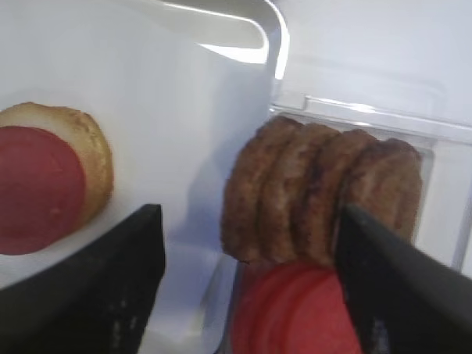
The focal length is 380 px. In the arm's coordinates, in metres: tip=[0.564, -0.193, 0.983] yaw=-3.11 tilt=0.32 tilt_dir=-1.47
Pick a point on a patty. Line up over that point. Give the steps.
Patty: at (259, 154)
Spot straight below the gripper: (253, 195)
Offset right in the picture ≈ 0.004 m
Offset up in the picture ≈ 0.021 m
Picture right, in the arm's axes = (cos(yaw), sin(yaw)) = (cos(-3.11), sin(-3.11)) = (-1.000, -0.032)
Picture up, in the arm's axes = (-sin(yaw), cos(yaw)) = (0.032, -1.000)
Move = offset right × picture right + offset up × picture up = 0.004 × (-1.000, -0.032) + 0.021 × (0.032, -1.000) = (-0.003, -0.021) m
New position = tip + move = (0.564, -0.193) + (-0.003, -0.021) = (0.561, -0.214) m
Distance to move = √((-0.003)² + (-0.021)²) = 0.021 m
Lined up already (within 0.02 m)? 0.021 ≥ 0.02, so no
